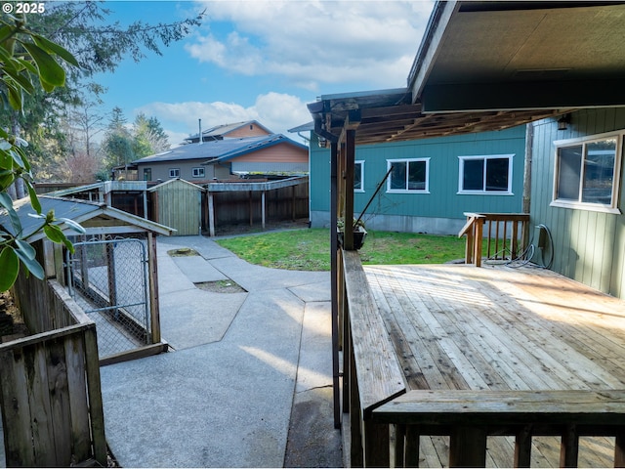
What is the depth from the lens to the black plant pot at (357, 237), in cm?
415.6
